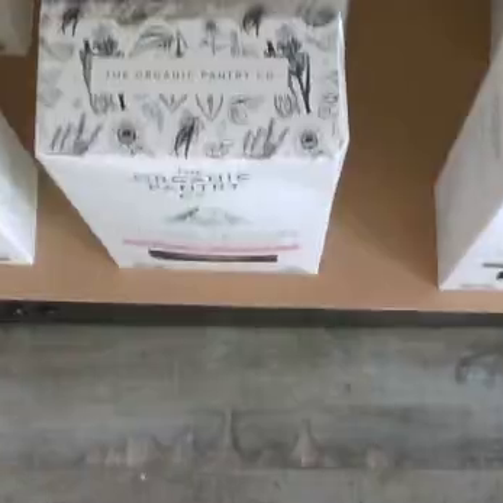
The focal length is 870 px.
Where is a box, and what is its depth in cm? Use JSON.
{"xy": [192, 131], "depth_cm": 34.1}
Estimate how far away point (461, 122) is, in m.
0.53
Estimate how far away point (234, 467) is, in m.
0.57
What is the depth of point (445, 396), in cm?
57.8
